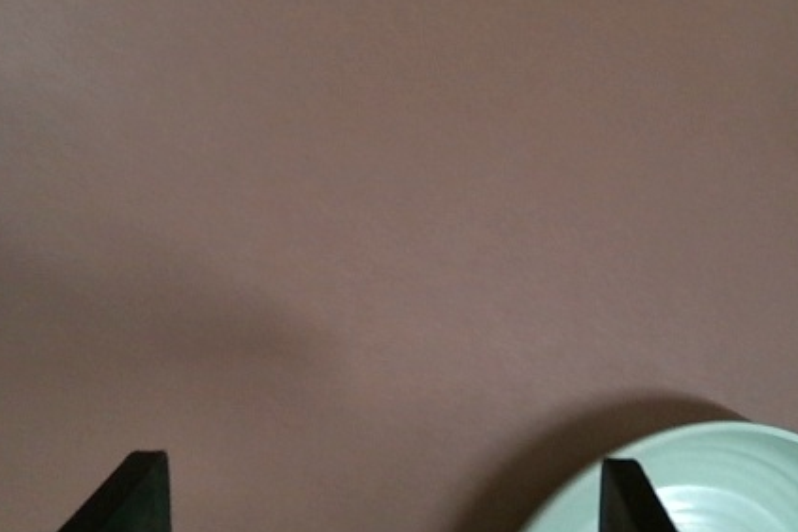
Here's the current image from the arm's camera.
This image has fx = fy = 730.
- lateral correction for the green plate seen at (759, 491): right
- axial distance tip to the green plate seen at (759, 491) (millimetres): 116
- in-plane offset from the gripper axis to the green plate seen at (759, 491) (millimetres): right by 138; down by 56
